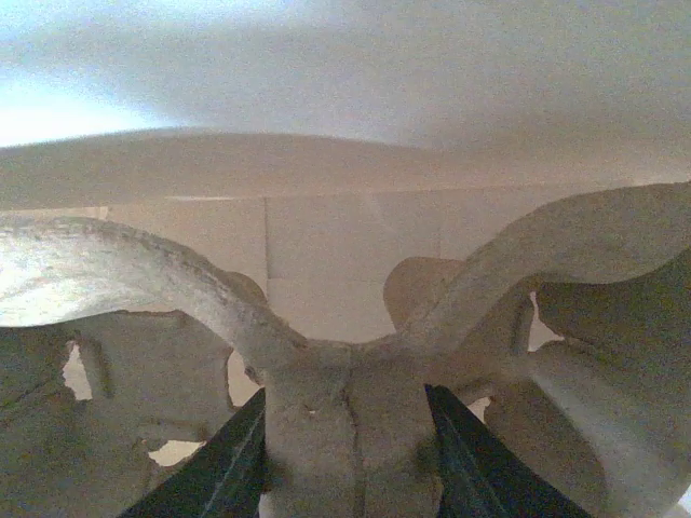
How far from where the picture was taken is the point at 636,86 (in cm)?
14.4

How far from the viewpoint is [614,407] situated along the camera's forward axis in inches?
5.52

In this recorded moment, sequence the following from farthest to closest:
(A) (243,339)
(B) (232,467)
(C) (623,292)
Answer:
(C) (623,292), (A) (243,339), (B) (232,467)

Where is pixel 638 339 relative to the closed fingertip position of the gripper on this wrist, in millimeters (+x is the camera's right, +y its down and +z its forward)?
(94, -7, 41)

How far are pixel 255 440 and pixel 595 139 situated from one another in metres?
0.15

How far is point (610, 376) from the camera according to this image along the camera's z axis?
14.2cm

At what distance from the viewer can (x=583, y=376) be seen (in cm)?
14.2

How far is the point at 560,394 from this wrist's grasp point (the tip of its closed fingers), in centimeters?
8.7

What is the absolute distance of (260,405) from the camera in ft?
0.27

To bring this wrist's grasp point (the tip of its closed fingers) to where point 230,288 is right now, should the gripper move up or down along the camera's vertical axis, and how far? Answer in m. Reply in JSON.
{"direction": "up", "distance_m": 0.028}

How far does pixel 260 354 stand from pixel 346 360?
1.7 cm

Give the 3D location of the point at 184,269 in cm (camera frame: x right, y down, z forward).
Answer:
(-3.0, 0.2, 8.0)

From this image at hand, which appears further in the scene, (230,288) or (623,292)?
(623,292)

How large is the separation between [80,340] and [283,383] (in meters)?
0.09

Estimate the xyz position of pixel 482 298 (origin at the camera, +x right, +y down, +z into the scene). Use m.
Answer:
(0.028, 0.008, 0.085)

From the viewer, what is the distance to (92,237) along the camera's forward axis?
0.08 metres

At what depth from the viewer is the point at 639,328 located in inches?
5.33

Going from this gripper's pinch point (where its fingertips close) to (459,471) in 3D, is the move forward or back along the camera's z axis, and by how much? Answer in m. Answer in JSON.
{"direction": "back", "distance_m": 0.031}

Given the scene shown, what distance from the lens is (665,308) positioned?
132 millimetres

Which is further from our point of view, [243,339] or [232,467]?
[243,339]

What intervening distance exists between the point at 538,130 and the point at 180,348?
0.14 meters

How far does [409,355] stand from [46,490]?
126 mm

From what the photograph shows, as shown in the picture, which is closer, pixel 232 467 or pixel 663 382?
pixel 232 467

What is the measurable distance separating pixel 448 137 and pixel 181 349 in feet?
0.39

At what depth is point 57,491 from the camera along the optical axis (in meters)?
0.13

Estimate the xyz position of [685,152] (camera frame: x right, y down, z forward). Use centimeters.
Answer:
(12.4, -3.9, 15.0)

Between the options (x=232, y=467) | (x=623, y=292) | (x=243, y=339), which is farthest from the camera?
(x=623, y=292)
